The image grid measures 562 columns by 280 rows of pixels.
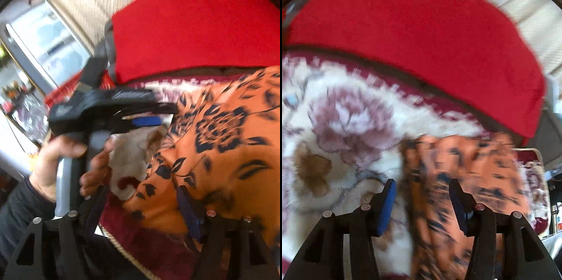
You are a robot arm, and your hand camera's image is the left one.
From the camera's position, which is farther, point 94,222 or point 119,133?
point 119,133

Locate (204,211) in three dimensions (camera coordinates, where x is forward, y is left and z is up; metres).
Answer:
(0.073, -0.045, -0.048)

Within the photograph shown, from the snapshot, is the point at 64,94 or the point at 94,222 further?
the point at 64,94

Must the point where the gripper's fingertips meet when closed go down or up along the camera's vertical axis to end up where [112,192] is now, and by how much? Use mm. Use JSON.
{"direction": "down", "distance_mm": 52}

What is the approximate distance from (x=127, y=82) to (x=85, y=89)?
509 mm

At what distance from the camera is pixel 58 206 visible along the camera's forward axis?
12.0cm

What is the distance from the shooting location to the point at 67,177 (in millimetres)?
128

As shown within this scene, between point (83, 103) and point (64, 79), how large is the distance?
1.19 meters

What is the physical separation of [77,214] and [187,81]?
0.41 metres

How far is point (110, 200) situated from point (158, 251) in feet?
0.42

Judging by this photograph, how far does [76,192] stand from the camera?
13.0 centimetres

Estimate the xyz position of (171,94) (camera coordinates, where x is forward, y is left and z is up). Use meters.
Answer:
(0.337, -0.085, 0.124)

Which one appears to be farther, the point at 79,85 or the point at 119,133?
the point at 119,133

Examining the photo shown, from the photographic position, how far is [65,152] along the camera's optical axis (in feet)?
0.40

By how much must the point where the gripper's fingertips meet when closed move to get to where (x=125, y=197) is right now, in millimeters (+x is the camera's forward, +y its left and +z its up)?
(89, 26, -54)

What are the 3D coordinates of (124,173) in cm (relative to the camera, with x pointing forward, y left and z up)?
(24.7, 3.0, -6.5)

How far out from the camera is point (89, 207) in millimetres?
81

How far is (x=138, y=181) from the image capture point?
0.735ft

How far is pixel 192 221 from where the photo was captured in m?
0.07

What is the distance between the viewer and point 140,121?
0.22 metres

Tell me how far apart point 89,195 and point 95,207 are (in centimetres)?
6.0

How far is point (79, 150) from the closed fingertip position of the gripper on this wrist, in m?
0.07

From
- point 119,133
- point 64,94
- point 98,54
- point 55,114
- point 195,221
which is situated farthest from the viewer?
point 98,54

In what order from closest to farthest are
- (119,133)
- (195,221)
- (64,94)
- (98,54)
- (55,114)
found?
(195,221) → (55,114) → (119,133) → (64,94) → (98,54)

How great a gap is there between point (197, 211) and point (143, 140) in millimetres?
212

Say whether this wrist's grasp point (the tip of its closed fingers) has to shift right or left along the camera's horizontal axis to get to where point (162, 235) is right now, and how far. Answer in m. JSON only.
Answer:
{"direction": "right", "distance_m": 0.031}

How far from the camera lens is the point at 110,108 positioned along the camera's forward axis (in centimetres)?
11.6
